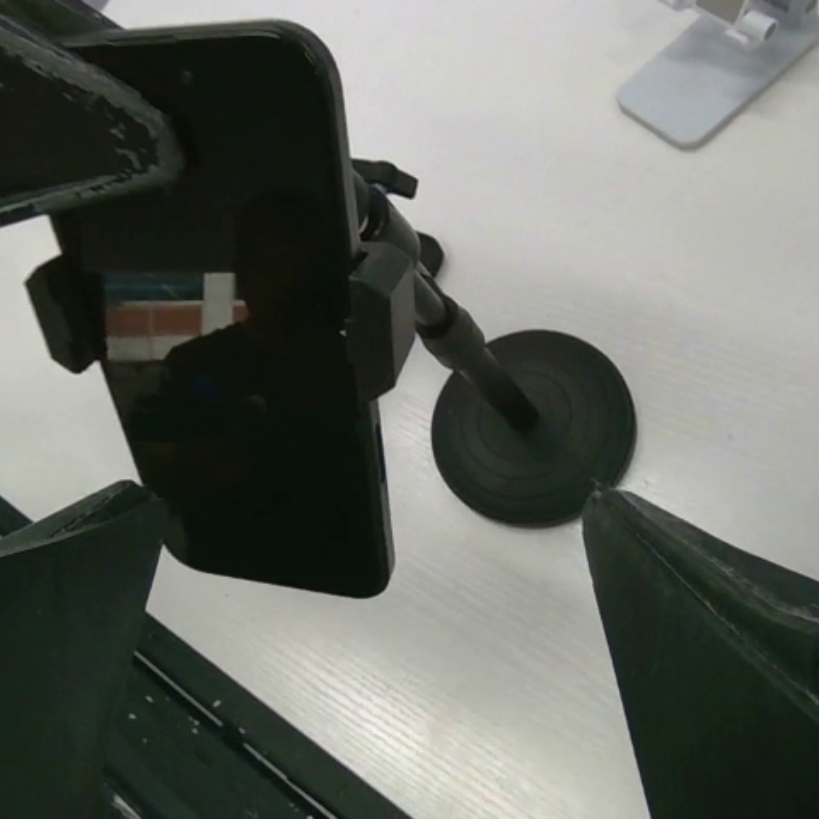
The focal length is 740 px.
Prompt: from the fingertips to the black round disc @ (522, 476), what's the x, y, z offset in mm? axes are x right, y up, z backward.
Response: (78, -20, -251)

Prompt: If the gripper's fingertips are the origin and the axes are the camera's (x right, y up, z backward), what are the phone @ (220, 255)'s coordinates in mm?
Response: (-32, 51, -8)

